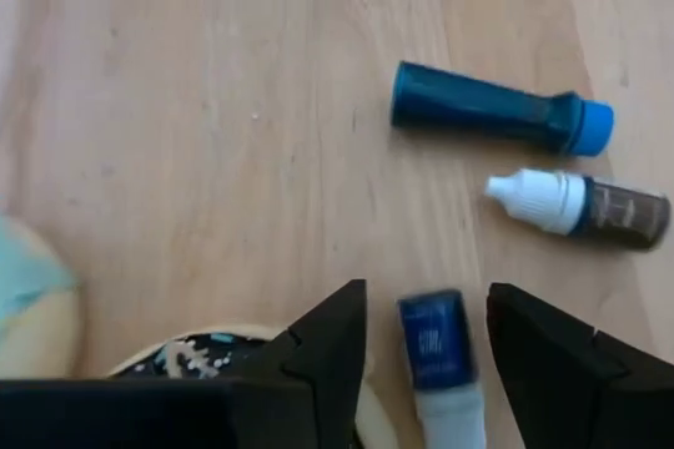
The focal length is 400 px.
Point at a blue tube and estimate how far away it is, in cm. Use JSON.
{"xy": [563, 122], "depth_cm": 11.5}
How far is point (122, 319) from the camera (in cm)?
11.4
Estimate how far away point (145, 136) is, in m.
0.128
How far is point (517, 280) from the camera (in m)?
0.118
